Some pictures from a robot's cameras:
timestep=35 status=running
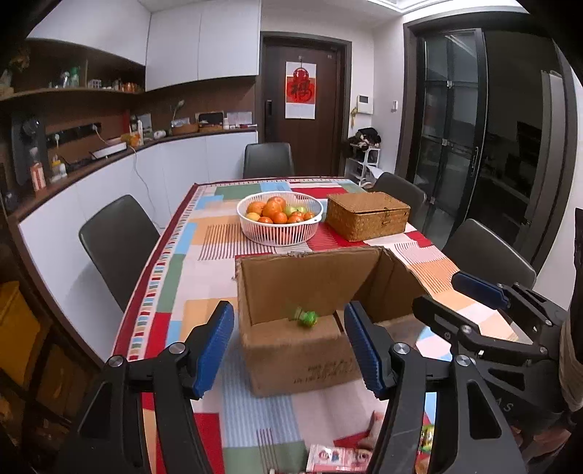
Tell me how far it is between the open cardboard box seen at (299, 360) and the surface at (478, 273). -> 67.7cm
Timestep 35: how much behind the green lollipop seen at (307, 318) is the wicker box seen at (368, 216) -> 23.0cm
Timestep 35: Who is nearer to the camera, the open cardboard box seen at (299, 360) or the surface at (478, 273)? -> the open cardboard box seen at (299, 360)
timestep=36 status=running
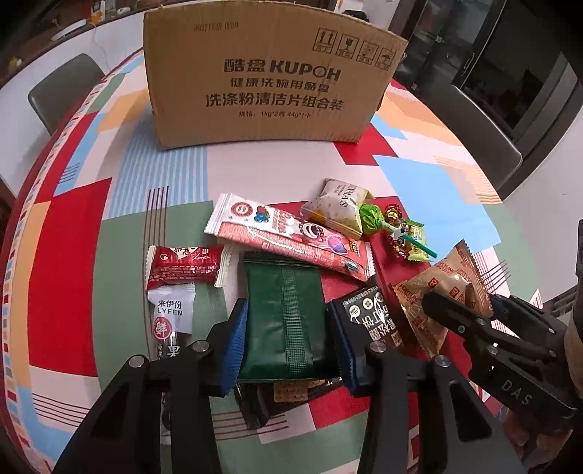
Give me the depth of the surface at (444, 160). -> 30.0cm
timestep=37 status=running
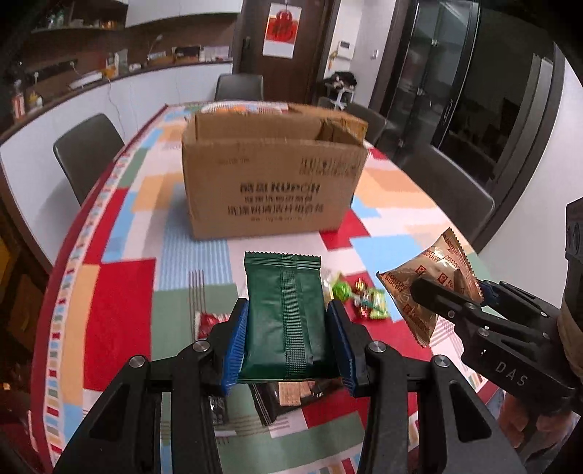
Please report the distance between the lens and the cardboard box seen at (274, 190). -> 26.8cm
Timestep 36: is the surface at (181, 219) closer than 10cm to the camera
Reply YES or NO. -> NO
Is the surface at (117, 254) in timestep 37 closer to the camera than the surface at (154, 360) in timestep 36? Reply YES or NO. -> NO
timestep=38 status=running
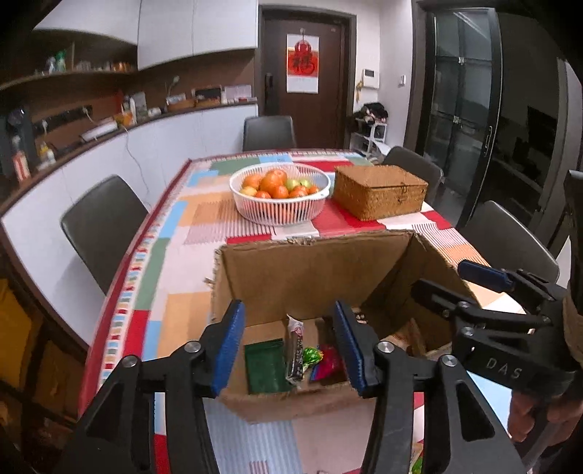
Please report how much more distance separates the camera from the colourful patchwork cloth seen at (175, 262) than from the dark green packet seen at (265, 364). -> 16.1cm
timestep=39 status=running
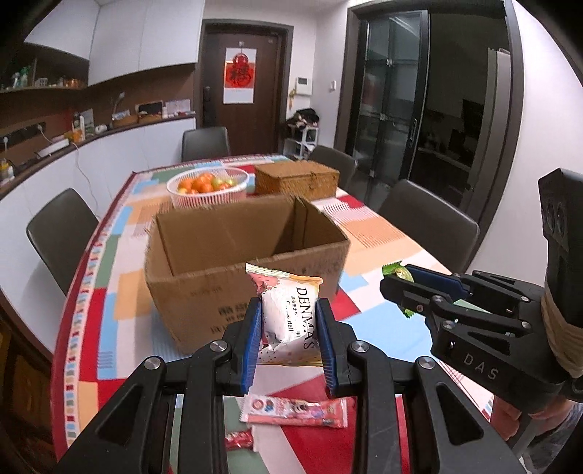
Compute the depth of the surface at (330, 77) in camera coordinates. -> 169.9cm
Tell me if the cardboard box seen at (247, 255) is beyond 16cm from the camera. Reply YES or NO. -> YES
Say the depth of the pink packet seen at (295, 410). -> 21.3cm
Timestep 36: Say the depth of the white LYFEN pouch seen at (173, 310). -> 11.9cm
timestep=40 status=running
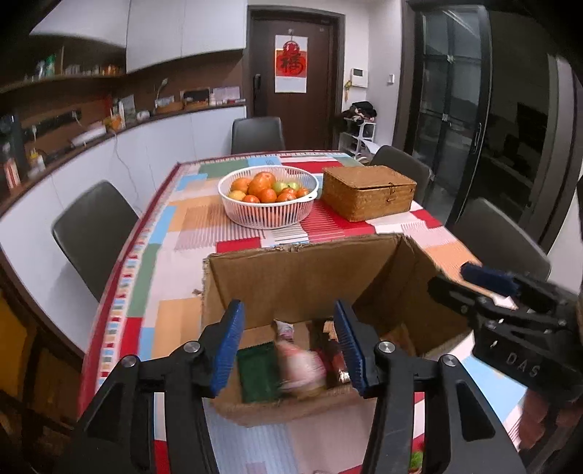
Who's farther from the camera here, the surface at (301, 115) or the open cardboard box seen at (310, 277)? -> the surface at (301, 115)
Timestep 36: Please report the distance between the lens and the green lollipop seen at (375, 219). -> 16.9cm
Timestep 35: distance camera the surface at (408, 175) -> 179.3cm
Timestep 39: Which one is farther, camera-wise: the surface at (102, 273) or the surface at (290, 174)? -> the surface at (290, 174)
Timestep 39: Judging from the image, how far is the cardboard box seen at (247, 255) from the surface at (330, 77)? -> 217.9cm
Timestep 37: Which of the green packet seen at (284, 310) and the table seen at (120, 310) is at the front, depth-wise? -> the green packet
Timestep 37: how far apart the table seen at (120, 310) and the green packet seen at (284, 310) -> 22.9cm
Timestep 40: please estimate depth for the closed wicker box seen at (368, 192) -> 50.0cm
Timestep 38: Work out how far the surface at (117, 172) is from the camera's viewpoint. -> 95.7cm
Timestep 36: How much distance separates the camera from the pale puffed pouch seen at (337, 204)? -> 16.1cm
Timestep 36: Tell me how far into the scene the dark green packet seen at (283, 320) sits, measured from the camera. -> 11.0cm
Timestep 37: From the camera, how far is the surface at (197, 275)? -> 26.8cm
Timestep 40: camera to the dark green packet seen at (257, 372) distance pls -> 24.1cm
